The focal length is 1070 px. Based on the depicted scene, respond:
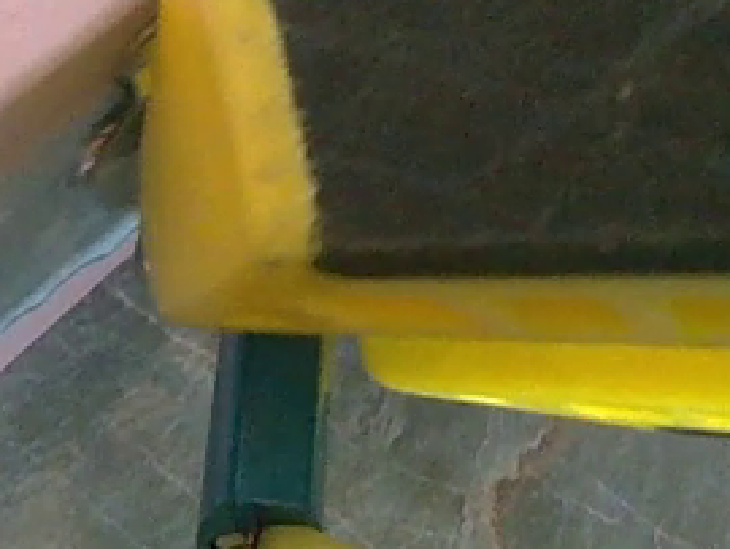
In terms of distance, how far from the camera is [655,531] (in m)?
0.164

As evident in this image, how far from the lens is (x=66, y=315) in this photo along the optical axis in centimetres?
14.9

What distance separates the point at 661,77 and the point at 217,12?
0.029m

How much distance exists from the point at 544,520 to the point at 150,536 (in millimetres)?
57

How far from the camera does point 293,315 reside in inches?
2.78

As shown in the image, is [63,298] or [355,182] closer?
[355,182]

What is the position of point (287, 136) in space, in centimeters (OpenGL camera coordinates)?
(-0.5, 0.8, -6.2)

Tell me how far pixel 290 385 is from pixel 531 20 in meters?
0.048

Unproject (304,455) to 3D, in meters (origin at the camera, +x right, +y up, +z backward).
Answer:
(-0.005, -0.016, -0.094)

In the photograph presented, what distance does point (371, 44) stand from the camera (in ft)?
0.196

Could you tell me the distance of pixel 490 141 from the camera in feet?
0.179

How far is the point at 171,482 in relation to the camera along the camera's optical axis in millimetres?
144

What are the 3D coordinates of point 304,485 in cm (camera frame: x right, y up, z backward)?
(-0.5, -1.8, -9.3)

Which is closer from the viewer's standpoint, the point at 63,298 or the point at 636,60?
the point at 636,60

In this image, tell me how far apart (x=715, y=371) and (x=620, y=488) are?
6.0 cm

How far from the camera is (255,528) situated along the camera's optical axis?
0.092 metres

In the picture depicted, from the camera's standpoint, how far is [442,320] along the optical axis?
0.065 metres

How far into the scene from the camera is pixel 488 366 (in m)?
0.118

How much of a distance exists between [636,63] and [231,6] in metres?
0.027

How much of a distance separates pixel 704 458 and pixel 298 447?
9.8 cm
